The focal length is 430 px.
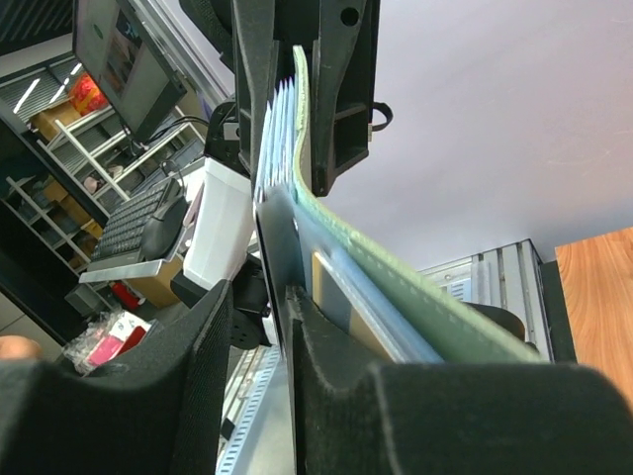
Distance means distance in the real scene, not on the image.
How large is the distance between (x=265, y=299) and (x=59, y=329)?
401.5 centimetres

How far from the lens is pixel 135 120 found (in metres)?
0.713

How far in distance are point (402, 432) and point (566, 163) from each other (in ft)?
2.208

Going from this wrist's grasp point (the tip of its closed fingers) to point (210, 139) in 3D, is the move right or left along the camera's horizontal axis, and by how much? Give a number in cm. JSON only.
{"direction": "left", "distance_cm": 6.6}

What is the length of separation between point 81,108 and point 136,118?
4.050 m

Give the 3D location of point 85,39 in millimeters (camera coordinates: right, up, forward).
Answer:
(-364, 313, 633)

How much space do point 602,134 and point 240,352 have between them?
74.9 centimetres

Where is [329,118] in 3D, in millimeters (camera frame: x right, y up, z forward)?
(5, 46, 166)

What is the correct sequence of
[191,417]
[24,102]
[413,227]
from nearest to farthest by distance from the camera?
1. [191,417]
2. [413,227]
3. [24,102]

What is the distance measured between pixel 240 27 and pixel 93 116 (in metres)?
4.551

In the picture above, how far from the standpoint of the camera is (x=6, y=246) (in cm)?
369.1

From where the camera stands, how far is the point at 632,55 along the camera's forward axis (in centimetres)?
51.8

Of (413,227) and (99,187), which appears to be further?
(99,187)

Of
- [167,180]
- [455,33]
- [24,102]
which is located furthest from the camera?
[24,102]

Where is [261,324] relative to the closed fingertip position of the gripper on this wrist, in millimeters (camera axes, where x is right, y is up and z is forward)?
(-42, -78, 326)

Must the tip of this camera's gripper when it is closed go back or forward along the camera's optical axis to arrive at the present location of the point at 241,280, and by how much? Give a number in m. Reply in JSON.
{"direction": "forward", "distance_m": 0.353}

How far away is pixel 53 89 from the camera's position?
4.171 metres

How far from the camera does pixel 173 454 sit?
0.064 meters

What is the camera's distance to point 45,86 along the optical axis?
4105 millimetres

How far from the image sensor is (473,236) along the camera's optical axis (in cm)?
71.1

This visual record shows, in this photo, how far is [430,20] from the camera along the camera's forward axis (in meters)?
0.548

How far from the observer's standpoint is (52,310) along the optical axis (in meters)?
3.750

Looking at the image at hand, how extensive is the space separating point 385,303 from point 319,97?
98mm

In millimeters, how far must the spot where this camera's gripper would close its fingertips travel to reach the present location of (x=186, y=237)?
419

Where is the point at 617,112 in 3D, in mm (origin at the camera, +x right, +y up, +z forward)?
(368, 154, 555)

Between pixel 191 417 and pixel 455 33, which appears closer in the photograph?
pixel 191 417

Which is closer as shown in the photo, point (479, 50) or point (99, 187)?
point (479, 50)
